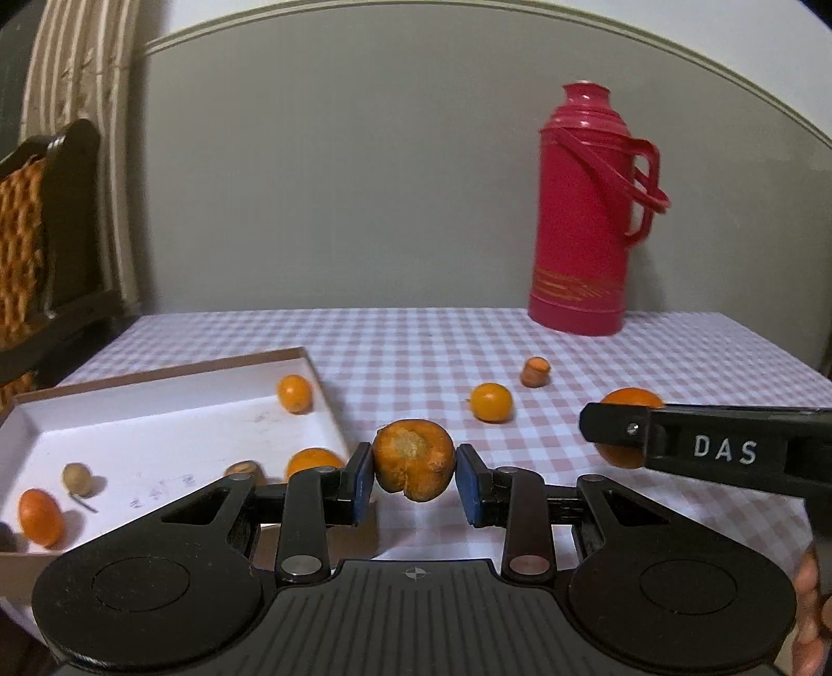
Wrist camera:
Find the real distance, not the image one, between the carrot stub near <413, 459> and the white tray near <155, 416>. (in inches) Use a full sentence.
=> The Euclidean distance from the carrot stub near <413, 459> to the white tray near <155, 416> measures 11.5in.
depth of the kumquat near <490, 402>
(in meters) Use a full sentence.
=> From the lens, the kumquat near <490, 402> is about 0.311m away.
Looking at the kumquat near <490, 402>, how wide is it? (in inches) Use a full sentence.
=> The width of the kumquat near <490, 402> is 1.5in.
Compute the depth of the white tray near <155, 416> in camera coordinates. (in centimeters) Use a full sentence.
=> The distance from the camera to the white tray near <155, 416> is 30.3cm.
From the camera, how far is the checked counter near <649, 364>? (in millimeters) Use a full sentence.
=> Seen from the camera, the checked counter near <649, 364> lies at a depth of 426mm.
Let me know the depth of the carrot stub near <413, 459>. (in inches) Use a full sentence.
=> In camera coordinates, the carrot stub near <413, 459> has a depth of 5.6in.
